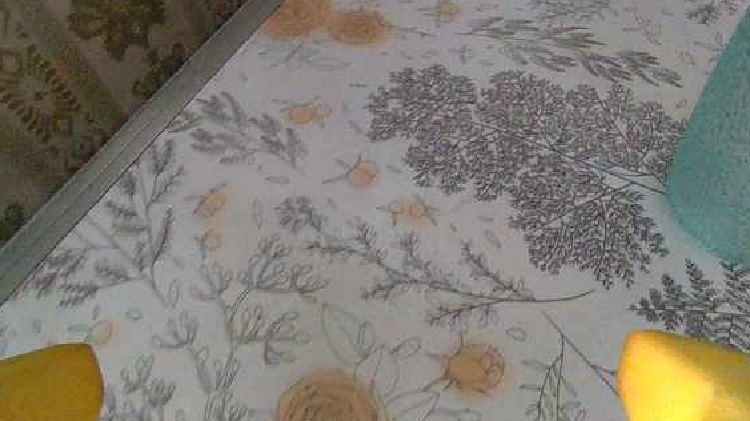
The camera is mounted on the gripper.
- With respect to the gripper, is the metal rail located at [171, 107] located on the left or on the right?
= left
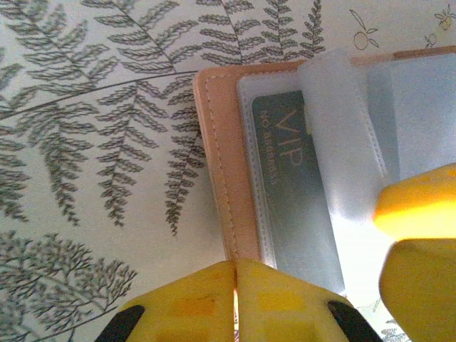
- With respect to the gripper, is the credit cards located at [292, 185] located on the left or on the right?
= right
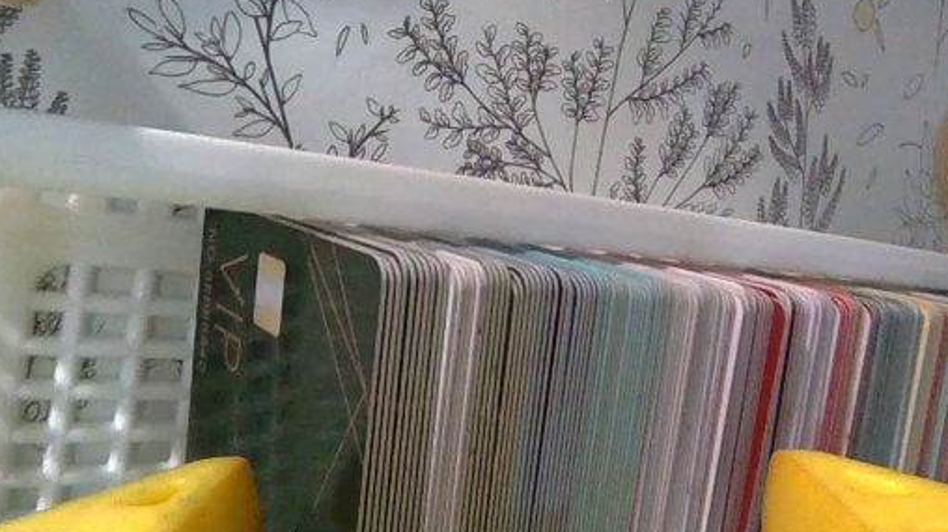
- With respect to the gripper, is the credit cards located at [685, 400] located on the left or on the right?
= right
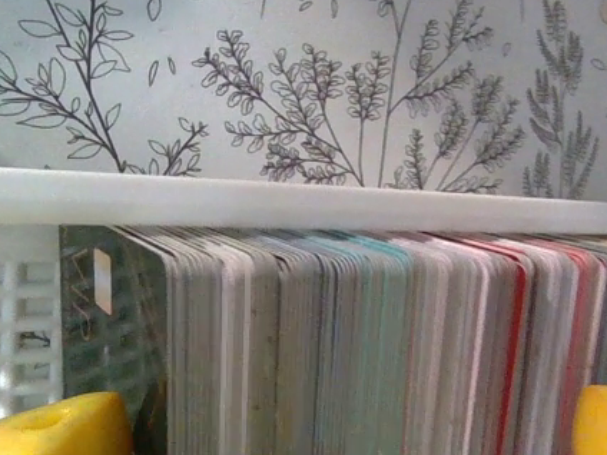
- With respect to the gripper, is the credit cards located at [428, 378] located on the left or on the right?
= right
